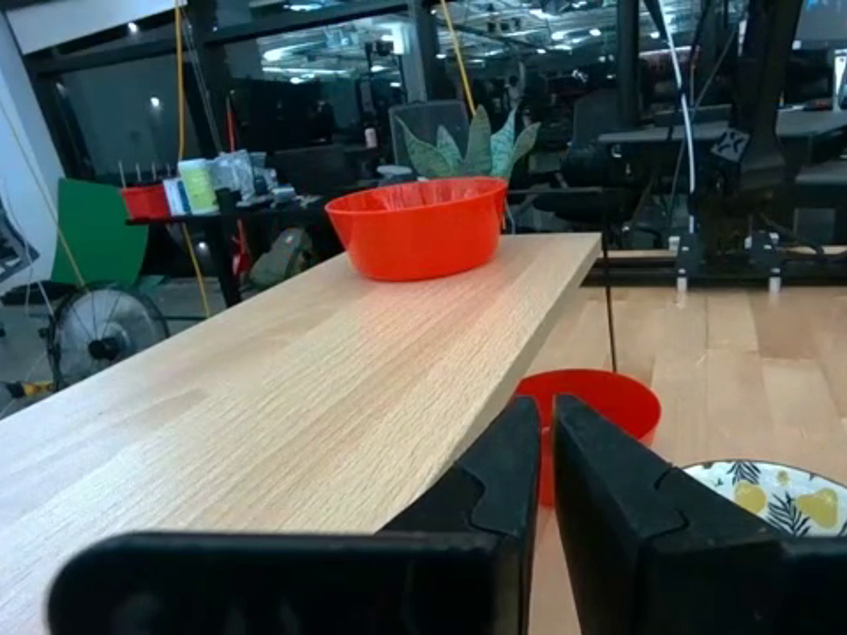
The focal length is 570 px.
Let me know the depth of the patterned bowl at (809, 505). Reply in plain English.
The patterned bowl at (809, 505) lies at roughly 288 mm from the camera.
Relative to the hand, does the patterned bowl at (809, 505) fall on the left or right? Reply in plain English.
With respect to the fingers, the patterned bowl at (809, 505) is located on the right.
In the robot's wrist image, does the tool tip move up or down to aim at the patterned bowl at (809, 505)? Reply in plain English.
To point right at the patterned bowl at (809, 505), the image-frame shift for the gripper is down.
